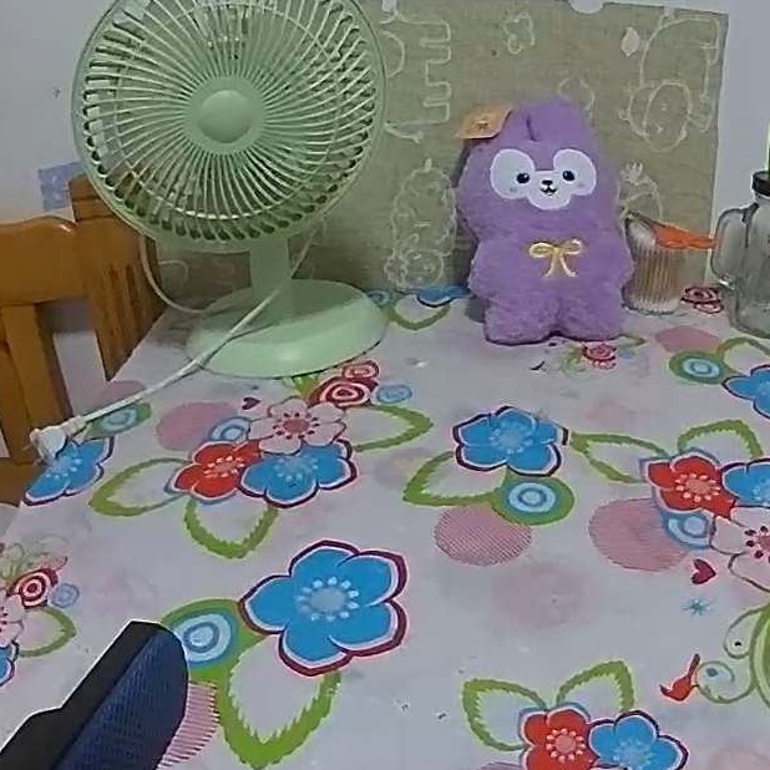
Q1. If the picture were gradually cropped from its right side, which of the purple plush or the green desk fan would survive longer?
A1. the green desk fan

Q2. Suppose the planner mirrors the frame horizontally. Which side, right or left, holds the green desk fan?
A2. right

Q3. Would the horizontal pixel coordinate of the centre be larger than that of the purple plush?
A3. no

